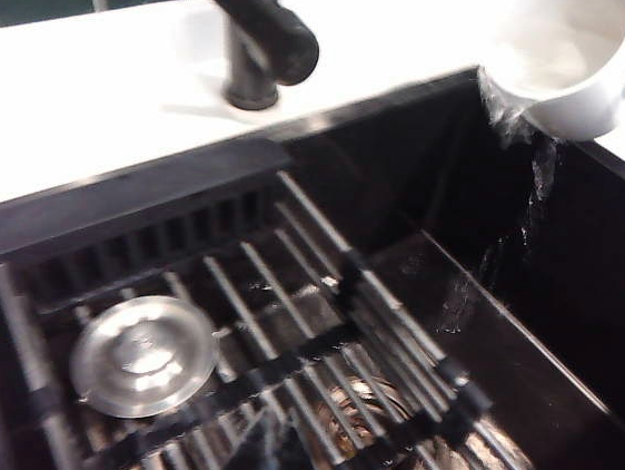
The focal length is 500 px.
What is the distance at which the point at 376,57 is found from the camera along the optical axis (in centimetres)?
50.7

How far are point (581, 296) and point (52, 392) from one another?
1.454 ft

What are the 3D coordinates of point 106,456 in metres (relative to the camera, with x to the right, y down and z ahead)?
(-0.116, 0.124, 0.292)

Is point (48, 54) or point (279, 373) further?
point (48, 54)

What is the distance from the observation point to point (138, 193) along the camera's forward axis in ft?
1.11

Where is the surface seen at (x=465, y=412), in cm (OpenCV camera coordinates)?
(8.5, 9.9, 28.0)

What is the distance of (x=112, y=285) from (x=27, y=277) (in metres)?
0.06

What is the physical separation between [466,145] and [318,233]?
24.3 centimetres

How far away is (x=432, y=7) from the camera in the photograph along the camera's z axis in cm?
57.2

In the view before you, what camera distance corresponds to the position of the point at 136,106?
1.358 ft

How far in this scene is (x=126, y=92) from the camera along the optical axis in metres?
0.42

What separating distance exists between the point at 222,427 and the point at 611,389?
14.98 inches

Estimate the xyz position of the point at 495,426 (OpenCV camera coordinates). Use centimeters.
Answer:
(16.9, 17.6, 46.7)

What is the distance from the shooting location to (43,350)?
0.28 m

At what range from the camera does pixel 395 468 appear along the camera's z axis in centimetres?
32.4

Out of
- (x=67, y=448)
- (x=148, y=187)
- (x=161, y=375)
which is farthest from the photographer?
(x=148, y=187)

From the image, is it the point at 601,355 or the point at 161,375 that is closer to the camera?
the point at 161,375

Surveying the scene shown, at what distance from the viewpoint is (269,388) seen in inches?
13.00

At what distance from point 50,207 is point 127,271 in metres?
0.07

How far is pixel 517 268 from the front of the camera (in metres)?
0.53

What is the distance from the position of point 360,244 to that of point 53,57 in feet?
1.10

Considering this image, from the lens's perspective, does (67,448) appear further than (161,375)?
No

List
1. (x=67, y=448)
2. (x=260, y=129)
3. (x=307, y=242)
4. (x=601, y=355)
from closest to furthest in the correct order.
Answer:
(x=67, y=448)
(x=307, y=242)
(x=260, y=129)
(x=601, y=355)
